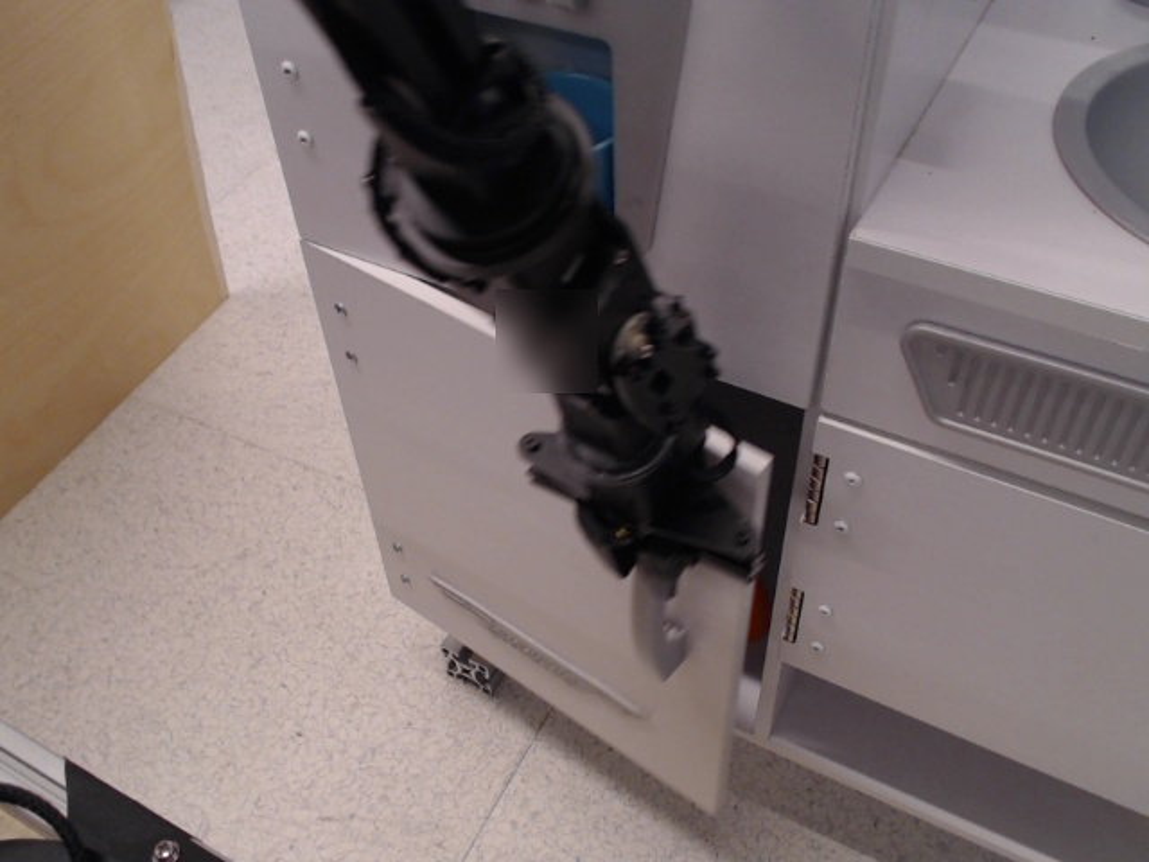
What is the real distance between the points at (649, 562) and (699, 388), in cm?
9.5
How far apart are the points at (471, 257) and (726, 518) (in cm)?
18.8
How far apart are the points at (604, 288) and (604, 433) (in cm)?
7.8
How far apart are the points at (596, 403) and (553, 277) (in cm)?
7.5
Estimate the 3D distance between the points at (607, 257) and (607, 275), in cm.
0.5
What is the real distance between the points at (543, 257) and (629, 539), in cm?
23.3
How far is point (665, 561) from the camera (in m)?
0.415
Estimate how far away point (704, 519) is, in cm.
40.1
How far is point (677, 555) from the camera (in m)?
0.416
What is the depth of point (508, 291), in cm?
26.3
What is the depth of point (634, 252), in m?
0.288
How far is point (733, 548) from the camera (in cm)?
39.3
